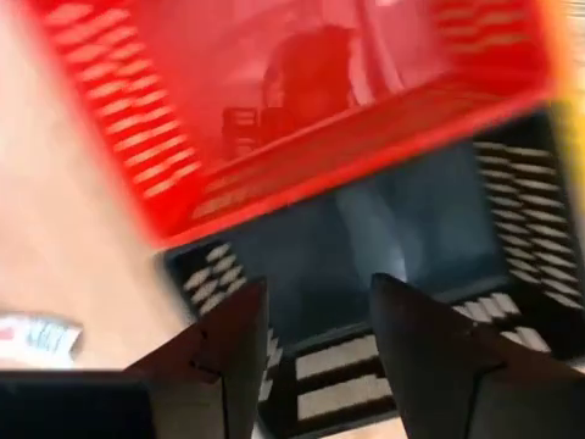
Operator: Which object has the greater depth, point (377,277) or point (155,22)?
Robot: point (155,22)
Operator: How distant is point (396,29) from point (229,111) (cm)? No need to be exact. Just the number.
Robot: 8
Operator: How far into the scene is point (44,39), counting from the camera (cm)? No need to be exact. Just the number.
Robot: 13
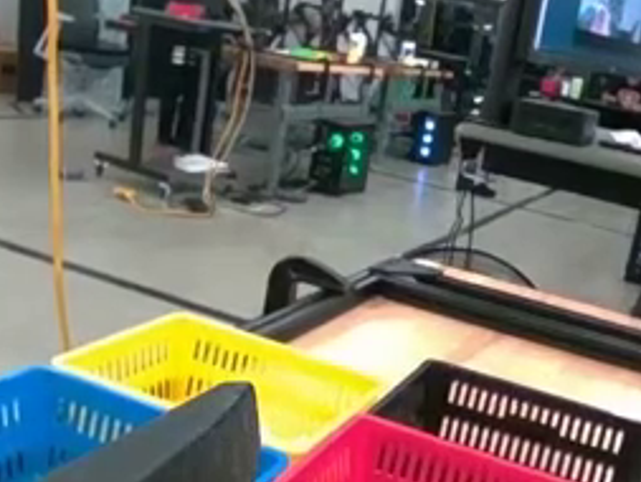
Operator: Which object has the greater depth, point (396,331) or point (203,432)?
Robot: point (396,331)
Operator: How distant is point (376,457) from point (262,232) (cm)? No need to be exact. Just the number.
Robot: 332
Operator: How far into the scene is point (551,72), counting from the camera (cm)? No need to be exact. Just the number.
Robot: 128
